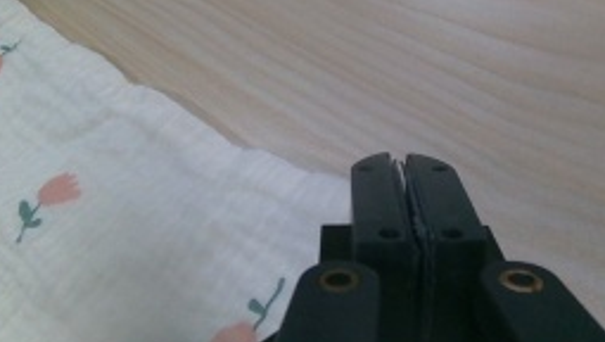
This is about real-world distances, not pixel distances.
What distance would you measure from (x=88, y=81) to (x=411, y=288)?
0.187 m

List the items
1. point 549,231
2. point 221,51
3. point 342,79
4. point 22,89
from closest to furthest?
point 549,231
point 342,79
point 221,51
point 22,89

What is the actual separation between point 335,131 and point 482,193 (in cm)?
5.2

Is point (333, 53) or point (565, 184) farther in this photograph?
point (333, 53)

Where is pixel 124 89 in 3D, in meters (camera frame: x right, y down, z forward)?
(-0.070, -0.033, 0.213)

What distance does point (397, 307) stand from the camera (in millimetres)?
78

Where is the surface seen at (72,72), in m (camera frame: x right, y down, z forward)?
(-0.097, -0.042, 0.229)

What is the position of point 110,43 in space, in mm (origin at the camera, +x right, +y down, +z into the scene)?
(-83, -55, 232)

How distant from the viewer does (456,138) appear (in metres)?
0.153

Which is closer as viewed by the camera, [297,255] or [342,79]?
[297,255]

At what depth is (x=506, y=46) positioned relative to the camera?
0.542 feet

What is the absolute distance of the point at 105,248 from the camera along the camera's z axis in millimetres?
174

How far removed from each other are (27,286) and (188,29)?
11.4 centimetres

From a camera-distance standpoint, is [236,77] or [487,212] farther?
[236,77]

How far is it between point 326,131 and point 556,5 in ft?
0.294

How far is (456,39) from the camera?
0.173m

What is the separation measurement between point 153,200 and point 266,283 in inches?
2.13

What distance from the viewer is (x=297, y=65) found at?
0.625 feet

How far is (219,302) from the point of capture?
0.150 m

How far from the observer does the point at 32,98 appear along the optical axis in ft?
0.750

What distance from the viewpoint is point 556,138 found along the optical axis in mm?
143

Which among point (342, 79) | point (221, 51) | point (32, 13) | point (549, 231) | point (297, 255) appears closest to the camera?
point (549, 231)

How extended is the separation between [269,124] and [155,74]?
0.202ft
